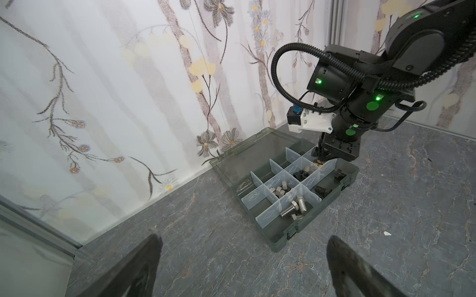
[request] Would the gripper have to move left or right to meet the silver screw at pixel column 295, row 207?
[reply] right
[request] Forward gap along the tool axis between gripper tips and the silver screw at pixel column 295, row 207?
[reply] approximately 24.3 cm
